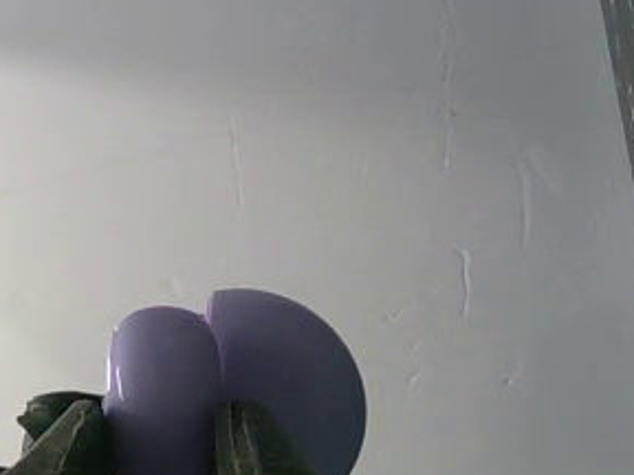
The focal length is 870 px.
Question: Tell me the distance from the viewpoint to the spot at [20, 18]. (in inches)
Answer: That's 33.1 inches.

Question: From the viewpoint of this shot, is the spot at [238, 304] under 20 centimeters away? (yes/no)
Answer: yes

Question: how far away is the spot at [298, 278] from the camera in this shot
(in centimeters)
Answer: Somewhere near 80.6 centimeters.

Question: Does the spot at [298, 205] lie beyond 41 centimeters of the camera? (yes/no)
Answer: yes

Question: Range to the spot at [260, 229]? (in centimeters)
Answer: The depth is 81.0 centimeters.

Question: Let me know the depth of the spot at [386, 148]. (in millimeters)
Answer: Approximately 783 millimeters.

